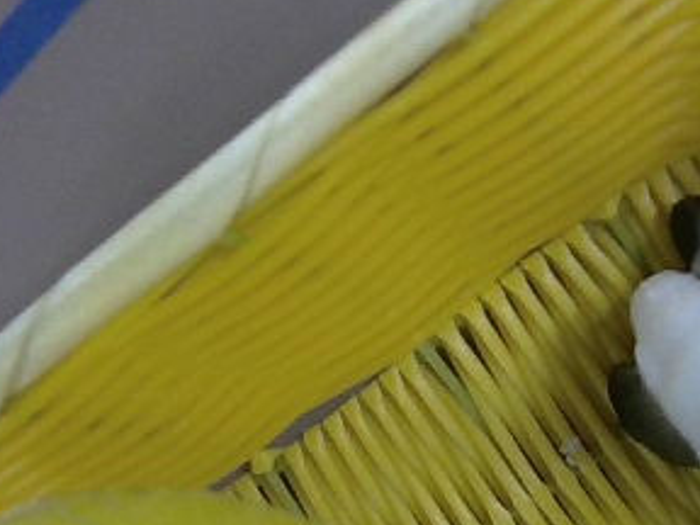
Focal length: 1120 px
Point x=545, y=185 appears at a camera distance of 8.5 in.
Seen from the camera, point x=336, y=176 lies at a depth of 7.1 in.
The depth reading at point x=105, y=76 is 10.5 in.
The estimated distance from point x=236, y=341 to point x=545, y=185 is 2.6 in.
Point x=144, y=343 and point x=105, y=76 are 3.8 in apart.
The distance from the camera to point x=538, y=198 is 8.7 in.
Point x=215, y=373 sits 8.3 in from the camera.
